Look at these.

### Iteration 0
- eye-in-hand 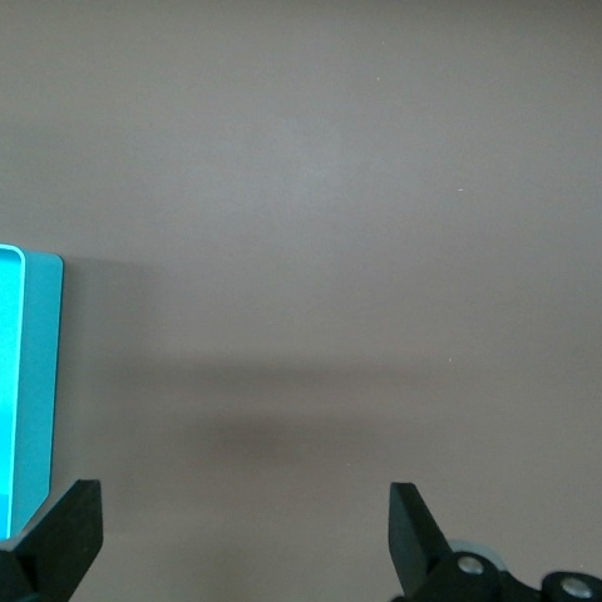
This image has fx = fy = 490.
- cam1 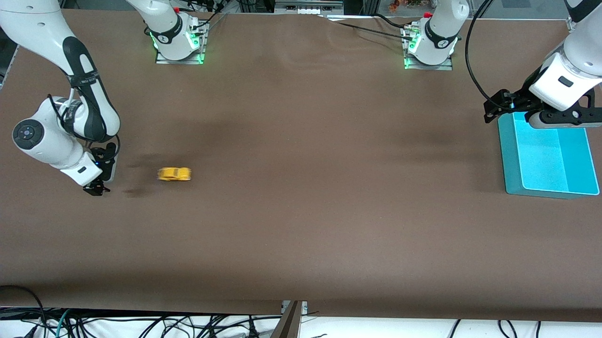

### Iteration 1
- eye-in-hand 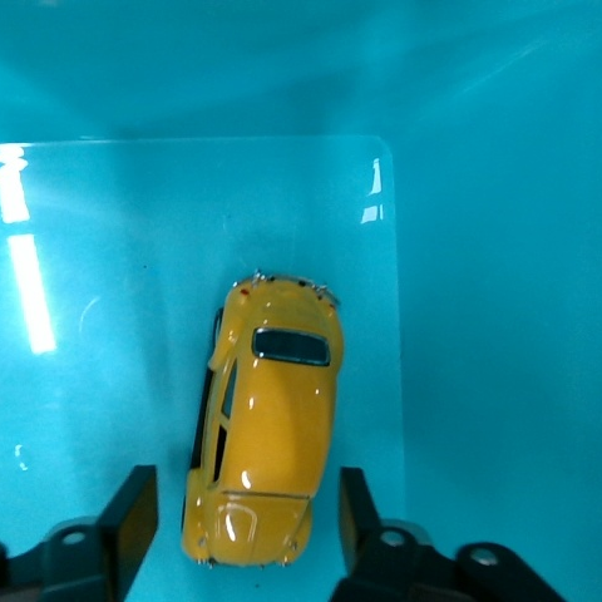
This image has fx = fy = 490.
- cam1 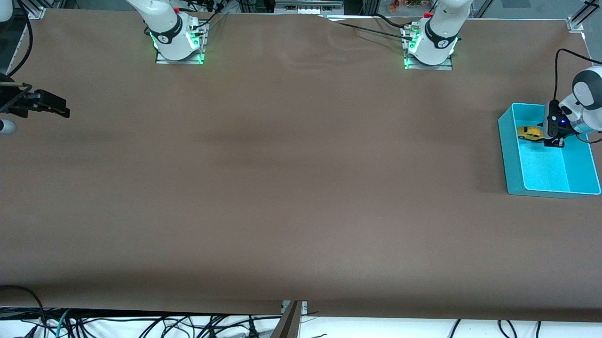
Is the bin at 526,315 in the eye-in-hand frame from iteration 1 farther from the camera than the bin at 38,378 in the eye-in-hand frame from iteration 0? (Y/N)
N
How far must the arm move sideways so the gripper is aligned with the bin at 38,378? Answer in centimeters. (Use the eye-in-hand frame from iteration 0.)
Left 23.9 centimeters
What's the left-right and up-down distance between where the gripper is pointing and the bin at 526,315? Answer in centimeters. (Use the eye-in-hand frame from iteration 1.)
Right 7.9 centimeters; up 6.2 centimeters
